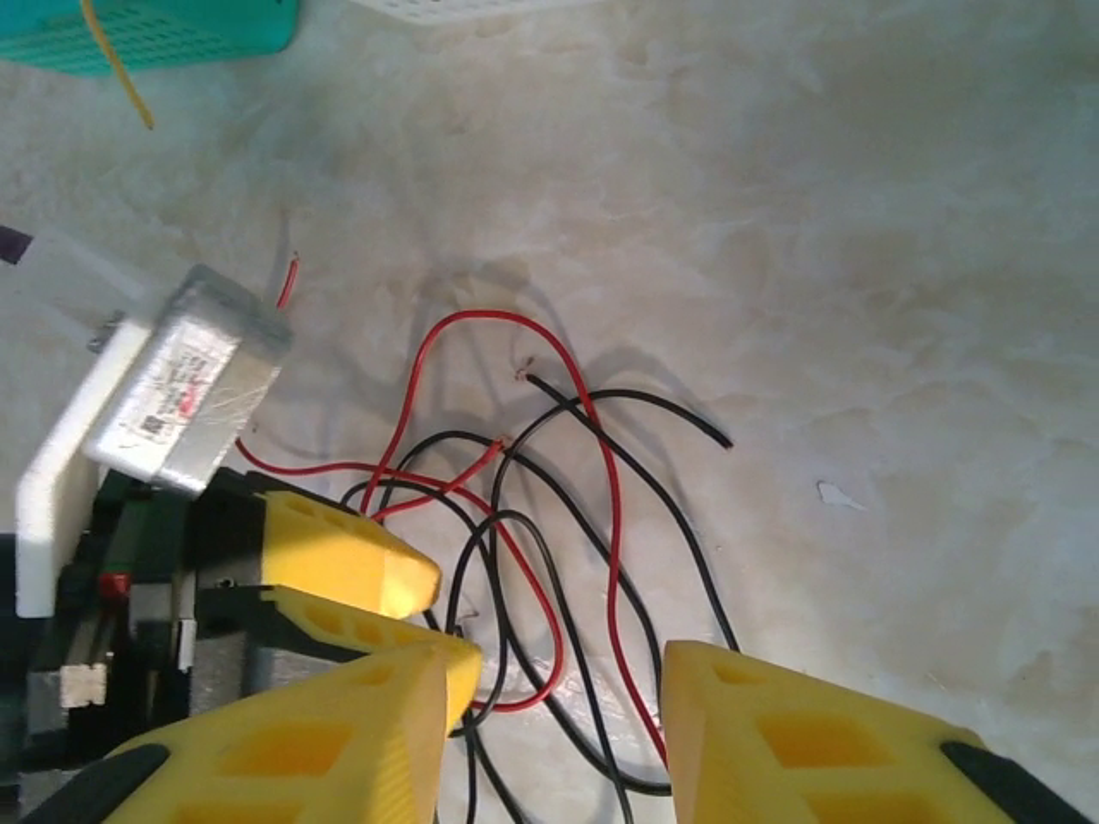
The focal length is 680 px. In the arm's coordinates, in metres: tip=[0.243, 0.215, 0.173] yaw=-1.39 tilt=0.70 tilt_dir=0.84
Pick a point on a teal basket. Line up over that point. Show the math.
Teal basket: at (43, 33)
Where the gripper would land: (764, 552)
Error right in the image: about -0.291 m
Error up in the image: about 0.229 m
Image right, in the arm's axes = (cos(yaw), sin(yaw)) = (cos(-1.39), sin(-1.39)) = (0.180, -0.984)
Image up, in the arm's axes = (-sin(yaw), cos(yaw)) = (0.984, 0.180)
Move = error right * image right + error up * image up = -0.291 * (0.180, -0.984) + 0.229 * (0.984, 0.180) = (0.173, 0.328) m
Target = tip + move = (0.243, 0.215) + (0.173, 0.328) = (0.416, 0.543) m
Distance to move = sqrt(0.173^2 + 0.328^2) = 0.371 m
Lined up before moving (within 0.02 m)? 0.371 >= 0.02, so no
